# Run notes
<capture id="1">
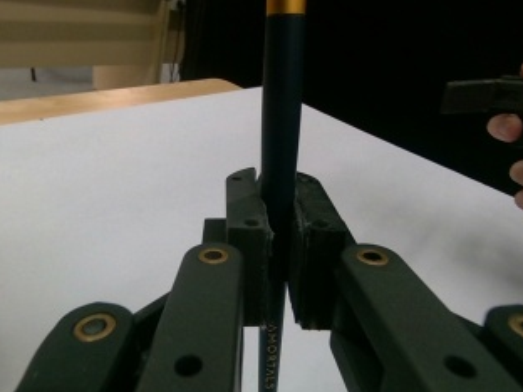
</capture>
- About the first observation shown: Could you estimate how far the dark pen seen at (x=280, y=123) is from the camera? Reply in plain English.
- Looks like 8.7 centimeters.
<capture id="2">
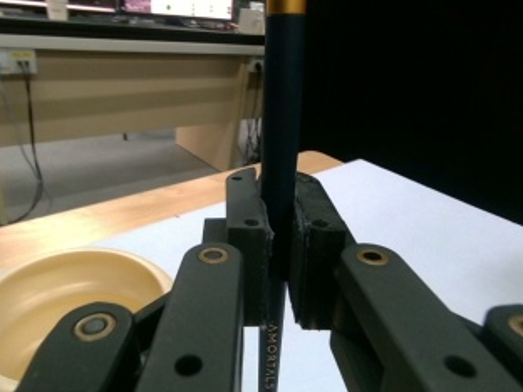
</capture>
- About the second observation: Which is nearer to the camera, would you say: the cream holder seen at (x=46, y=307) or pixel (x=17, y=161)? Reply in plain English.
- That's the cream holder seen at (x=46, y=307).
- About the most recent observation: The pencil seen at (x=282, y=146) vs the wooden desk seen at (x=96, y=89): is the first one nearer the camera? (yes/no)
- Yes
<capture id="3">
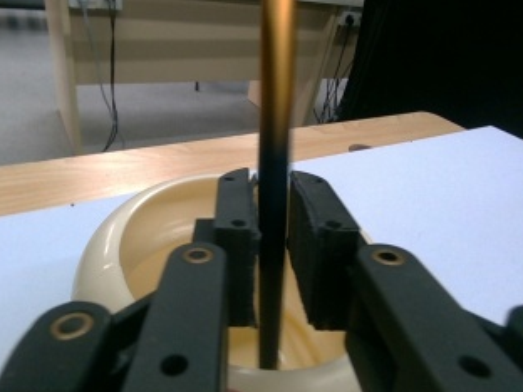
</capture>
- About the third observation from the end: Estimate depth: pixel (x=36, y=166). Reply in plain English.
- Looks like 28.5 centimeters.
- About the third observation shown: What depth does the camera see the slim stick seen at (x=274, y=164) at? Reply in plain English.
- I'd say 9.3 centimeters.
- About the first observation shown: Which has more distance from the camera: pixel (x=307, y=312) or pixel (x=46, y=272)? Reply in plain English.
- That would be pixel (x=46, y=272).
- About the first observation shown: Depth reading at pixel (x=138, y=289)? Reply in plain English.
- 21.3 centimeters, roughly.
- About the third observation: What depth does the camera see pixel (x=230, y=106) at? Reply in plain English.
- The camera is 228.4 centimeters from pixel (x=230, y=106).
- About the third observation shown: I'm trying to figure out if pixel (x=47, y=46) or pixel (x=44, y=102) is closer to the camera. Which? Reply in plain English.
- Pixel (x=44, y=102) is closest.
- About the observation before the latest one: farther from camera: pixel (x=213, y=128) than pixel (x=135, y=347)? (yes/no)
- Yes
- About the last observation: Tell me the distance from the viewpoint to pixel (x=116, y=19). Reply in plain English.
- 127.8 centimeters from the camera.
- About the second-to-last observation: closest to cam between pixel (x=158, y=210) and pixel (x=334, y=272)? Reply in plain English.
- Closer: pixel (x=334, y=272)
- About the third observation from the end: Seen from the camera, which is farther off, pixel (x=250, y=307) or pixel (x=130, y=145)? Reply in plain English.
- Probably pixel (x=130, y=145).
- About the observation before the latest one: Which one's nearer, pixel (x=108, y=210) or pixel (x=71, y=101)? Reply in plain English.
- Pretty sure it's pixel (x=108, y=210).
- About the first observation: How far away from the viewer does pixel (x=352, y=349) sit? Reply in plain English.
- Its depth is about 7.5 centimeters.
